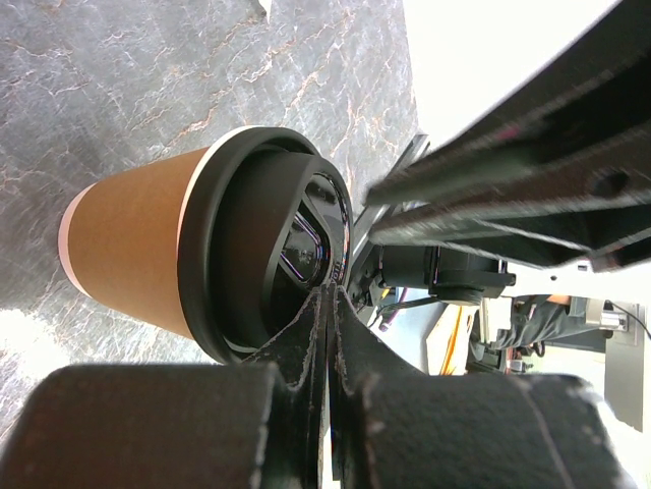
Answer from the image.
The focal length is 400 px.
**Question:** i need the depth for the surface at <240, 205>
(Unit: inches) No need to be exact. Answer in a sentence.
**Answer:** Seen from the camera, the surface at <240, 205> lies at a depth of 5 inches.

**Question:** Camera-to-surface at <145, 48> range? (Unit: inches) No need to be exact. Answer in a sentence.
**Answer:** The distance between the camera and the surface at <145, 48> comes out to 8 inches.

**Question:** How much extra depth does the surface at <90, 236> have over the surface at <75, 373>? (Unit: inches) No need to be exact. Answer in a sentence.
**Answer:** Compared with the surface at <75, 373>, the surface at <90, 236> is farther from the lens by 5 inches.

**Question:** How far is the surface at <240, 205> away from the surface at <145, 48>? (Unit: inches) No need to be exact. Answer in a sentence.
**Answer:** The estimated distance from the surface at <145, 48> to the surface at <240, 205> is 6 inches.

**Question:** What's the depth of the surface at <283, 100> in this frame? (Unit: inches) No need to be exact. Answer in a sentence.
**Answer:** The surface at <283, 100> appears at a camera distance of 12 inches.

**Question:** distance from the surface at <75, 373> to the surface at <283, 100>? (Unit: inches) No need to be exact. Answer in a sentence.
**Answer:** The actual distance between the surface at <75, 373> and the surface at <283, 100> is close to 12 inches.

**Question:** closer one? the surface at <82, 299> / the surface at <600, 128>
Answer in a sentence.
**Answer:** Of the surface at <600, 128> and the surface at <82, 299>, the one nearer the lens is the surface at <600, 128>.

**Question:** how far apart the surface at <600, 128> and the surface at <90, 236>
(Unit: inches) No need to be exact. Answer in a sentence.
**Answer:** Measured point to point, the surface at <600, 128> and the surface at <90, 236> are 7 inches apart.

